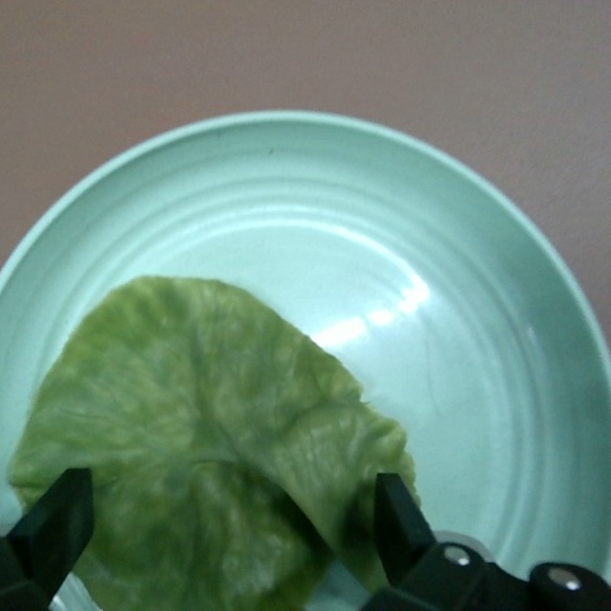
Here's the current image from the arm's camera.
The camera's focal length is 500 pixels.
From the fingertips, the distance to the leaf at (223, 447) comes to 1.0 inches.
